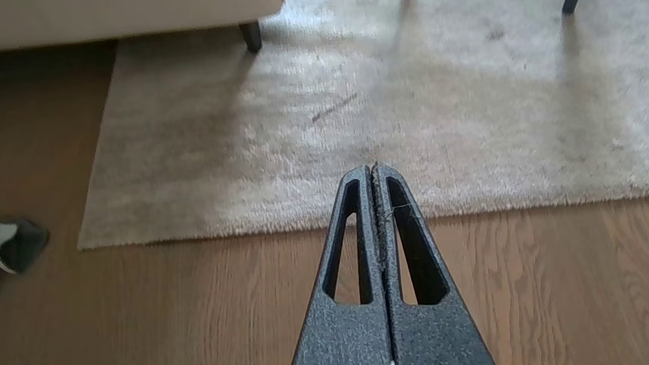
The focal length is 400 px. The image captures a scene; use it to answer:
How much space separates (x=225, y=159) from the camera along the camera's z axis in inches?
32.23

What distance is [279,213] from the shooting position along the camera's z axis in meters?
0.76

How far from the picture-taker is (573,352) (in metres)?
0.60

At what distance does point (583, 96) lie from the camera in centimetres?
80.1

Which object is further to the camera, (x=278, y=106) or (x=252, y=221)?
(x=278, y=106)

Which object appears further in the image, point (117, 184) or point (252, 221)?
point (117, 184)

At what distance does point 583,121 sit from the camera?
2.549 ft

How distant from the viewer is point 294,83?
34.86 inches

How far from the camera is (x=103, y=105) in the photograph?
0.92 meters

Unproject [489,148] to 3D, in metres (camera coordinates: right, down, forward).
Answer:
(0.320, -0.066, 0.770)

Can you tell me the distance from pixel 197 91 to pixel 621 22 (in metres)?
0.95

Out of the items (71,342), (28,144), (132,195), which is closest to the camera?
(71,342)

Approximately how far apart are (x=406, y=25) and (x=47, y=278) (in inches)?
35.74

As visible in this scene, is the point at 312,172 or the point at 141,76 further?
the point at 141,76

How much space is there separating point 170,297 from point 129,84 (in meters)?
0.51

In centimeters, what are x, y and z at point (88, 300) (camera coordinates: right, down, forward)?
(-42.8, 21.4, 73.1)

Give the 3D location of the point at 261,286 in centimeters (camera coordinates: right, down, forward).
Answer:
(-11.2, 18.4, 70.9)

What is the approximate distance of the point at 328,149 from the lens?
0.80 meters

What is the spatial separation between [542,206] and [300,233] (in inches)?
17.51

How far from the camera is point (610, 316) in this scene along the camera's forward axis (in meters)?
0.62

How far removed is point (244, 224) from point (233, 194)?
69 mm

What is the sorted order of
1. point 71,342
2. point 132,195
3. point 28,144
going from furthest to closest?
point 28,144
point 132,195
point 71,342

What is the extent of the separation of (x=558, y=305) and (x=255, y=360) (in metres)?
0.51
